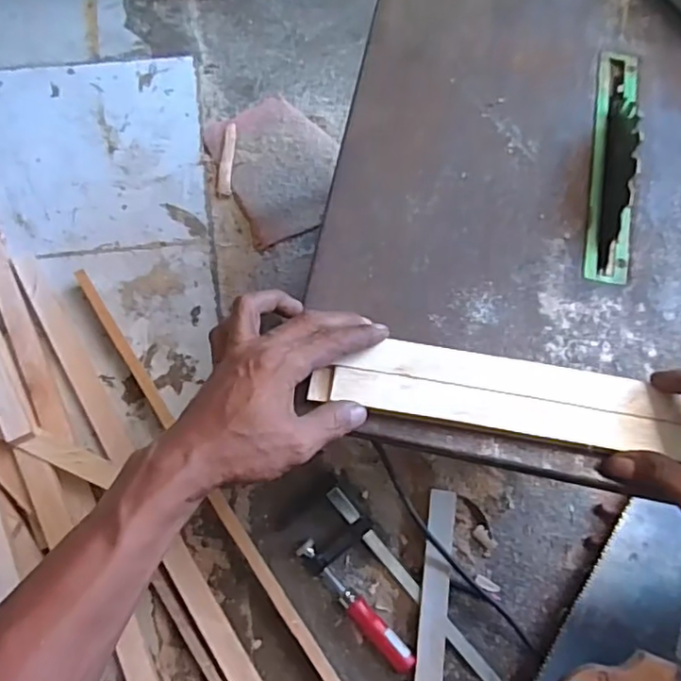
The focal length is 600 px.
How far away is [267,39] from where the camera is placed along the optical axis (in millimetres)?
882

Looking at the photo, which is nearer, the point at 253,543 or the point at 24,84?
the point at 253,543

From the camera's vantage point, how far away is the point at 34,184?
2.434ft

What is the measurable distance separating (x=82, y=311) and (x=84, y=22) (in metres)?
0.45

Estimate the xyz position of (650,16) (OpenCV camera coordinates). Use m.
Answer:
(0.274, -0.286, 0.574)

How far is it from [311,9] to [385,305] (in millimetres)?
641

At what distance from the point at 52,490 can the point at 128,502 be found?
0.29 m

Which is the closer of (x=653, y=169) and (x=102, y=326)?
(x=653, y=169)

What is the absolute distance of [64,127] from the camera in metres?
0.78

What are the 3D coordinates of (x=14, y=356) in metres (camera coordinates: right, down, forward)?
(-0.351, 0.018, 0.632)

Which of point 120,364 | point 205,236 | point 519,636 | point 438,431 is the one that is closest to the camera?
point 438,431

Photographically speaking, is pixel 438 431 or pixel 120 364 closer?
pixel 438 431

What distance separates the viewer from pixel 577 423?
1.326 ft

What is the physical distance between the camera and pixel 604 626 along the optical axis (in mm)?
564

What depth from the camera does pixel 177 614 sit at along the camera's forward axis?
55.5 cm

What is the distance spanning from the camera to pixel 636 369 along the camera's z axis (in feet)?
1.44

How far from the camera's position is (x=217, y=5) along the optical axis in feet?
2.95

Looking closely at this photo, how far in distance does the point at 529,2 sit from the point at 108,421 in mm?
570

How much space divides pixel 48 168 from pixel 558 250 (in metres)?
0.62

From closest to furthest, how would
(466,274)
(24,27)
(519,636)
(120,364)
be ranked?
1. (466,274)
2. (519,636)
3. (120,364)
4. (24,27)

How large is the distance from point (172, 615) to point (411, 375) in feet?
1.15

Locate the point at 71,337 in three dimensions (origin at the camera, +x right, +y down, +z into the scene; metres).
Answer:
(-0.301, -0.002, 0.658)

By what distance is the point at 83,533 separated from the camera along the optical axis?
1.063ft
